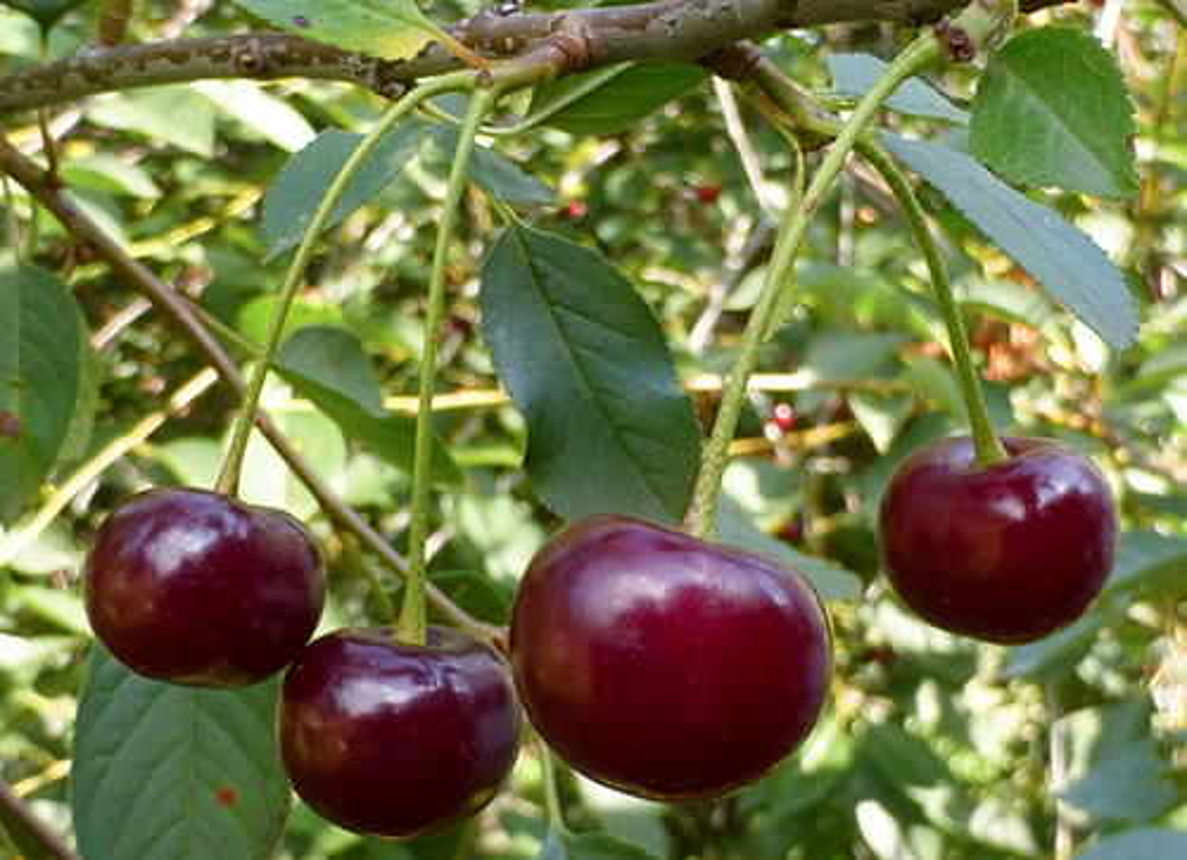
> how wide the cherry seen at (668, 659) is (centimeters)? Tell me briefly.
Maybe 2.2 centimeters.
> Give me a length estimate for the green cherry stem seen at (428, 376). In centimeters, please. Answer in a sentence.
I'd guess 4.4 centimeters.
> width of the sunlit leaf seen at (1057, 115) (centimeters)? Tell me briefly.
Close to 1.3 centimeters.
